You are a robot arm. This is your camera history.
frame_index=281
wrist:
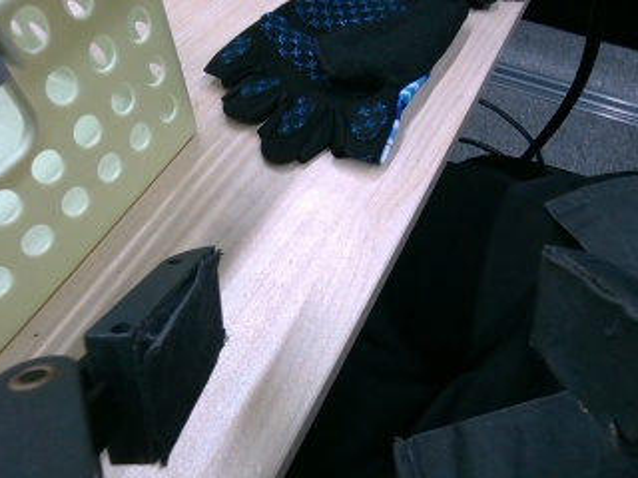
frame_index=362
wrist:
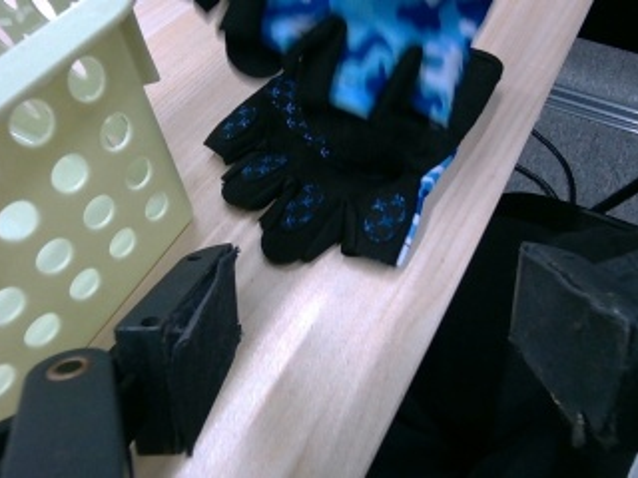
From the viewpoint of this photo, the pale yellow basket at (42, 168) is 96mm away.
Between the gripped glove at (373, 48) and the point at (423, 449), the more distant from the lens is the point at (423, 449).
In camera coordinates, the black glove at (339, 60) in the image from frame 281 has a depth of 179mm.
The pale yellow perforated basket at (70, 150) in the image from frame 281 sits 124mm from the camera.
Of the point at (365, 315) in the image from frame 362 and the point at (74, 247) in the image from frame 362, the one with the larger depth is the point at (365, 315) in the image from frame 362.
